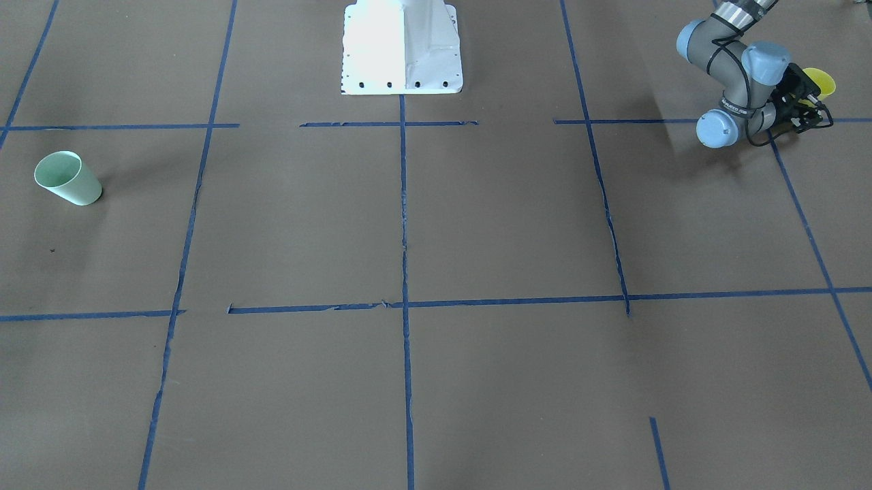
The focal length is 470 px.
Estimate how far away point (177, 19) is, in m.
1.087
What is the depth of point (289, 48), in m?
1.072
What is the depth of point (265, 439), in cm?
73.8
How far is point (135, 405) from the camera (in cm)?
75.1
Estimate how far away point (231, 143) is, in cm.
96.0
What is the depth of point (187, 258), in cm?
85.2
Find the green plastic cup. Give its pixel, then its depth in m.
(64, 173), 0.869 m
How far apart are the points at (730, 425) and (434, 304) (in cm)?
52.7
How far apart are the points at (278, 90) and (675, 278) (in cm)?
89.1
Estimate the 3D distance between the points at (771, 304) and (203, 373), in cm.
100.2
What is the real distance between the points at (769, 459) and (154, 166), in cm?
120.5
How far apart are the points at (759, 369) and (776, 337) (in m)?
0.075
